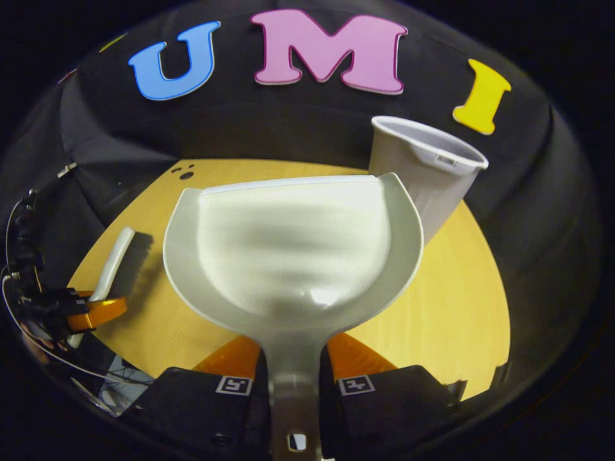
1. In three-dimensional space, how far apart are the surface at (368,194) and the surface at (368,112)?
approximately 412mm
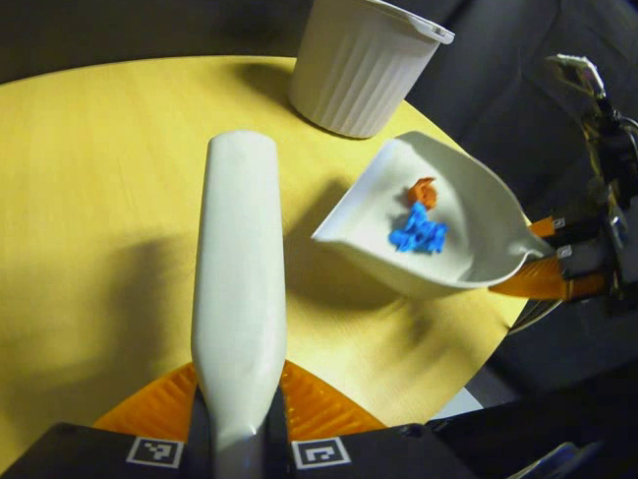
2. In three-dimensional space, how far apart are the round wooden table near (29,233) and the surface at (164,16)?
approximately 379mm
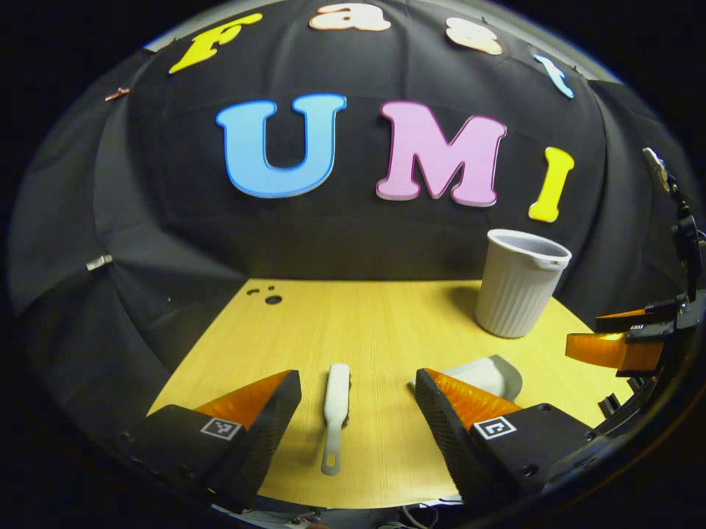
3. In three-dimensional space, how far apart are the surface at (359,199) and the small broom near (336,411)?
approximately 555mm
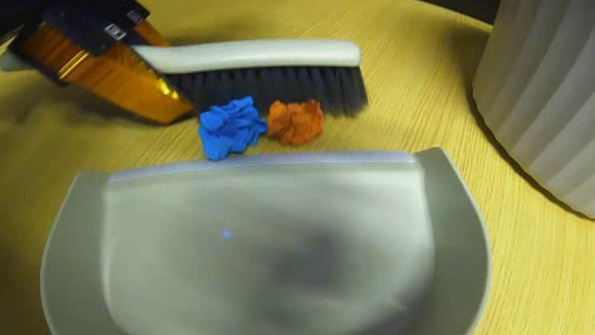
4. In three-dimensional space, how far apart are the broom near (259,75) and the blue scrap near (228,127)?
approximately 45mm
